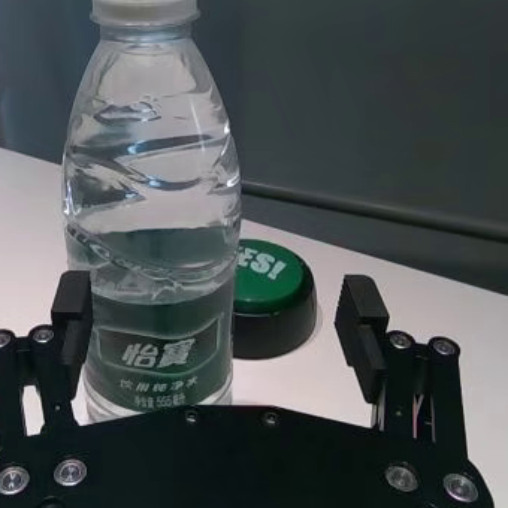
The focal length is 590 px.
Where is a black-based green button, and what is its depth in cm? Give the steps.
Pixel: (274, 301)
Edges: (274, 244), (274, 356)
Span in the image = 356 - 244 = 112 px
Real span ~ 6.9 cm
Distance from the camera = focal length * real span / span in the image = 590 * 6.9 / 112 = 36.3 cm
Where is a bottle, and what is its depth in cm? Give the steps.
Pixel: (151, 169)
Edges: (63, 182), (238, 182)
Span in the image = 238 - 63 = 175 px
Real span ~ 5.5 cm
Distance from the camera = focal length * real span / span in the image = 590 * 5.5 / 175 = 18.5 cm
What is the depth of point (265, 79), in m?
0.921
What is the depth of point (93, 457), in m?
0.105
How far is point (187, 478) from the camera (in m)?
0.102
